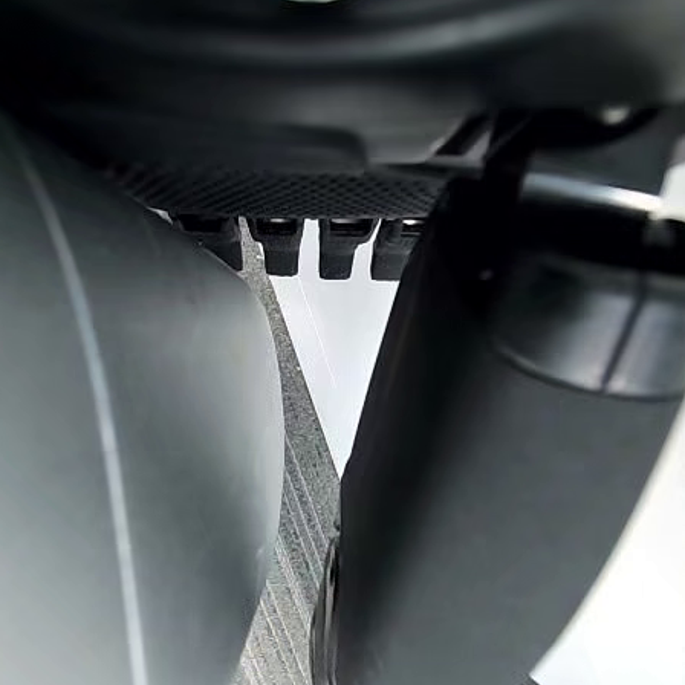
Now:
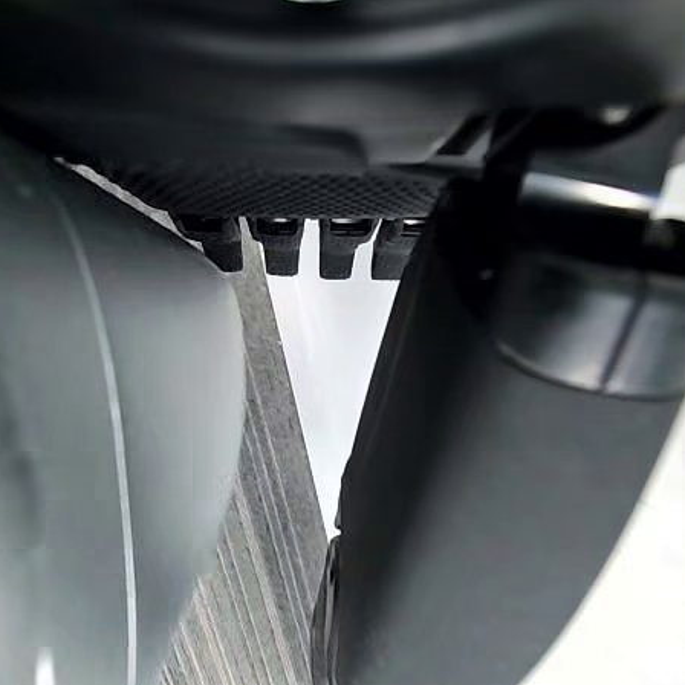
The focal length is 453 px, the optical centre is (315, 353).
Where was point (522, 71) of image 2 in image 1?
on the gripper
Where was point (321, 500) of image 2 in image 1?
hidden
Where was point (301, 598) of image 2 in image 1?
hidden
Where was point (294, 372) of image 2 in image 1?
[316, 397]
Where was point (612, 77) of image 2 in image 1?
on the gripper
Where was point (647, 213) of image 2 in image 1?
on the gripper
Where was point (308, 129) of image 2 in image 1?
on the gripper
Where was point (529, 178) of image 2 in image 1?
on the gripper
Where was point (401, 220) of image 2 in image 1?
on the gripper
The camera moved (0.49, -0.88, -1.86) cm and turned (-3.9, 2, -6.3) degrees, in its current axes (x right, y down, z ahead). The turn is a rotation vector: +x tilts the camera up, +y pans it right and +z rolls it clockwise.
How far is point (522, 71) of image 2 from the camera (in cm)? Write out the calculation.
Match in image 1: it moves with the camera, so can't triangulate
Depth ≈ 4.4 cm
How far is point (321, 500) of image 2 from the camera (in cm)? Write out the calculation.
Match in image 1: hidden, so can't triangulate
Depth ≈ 58.3 cm
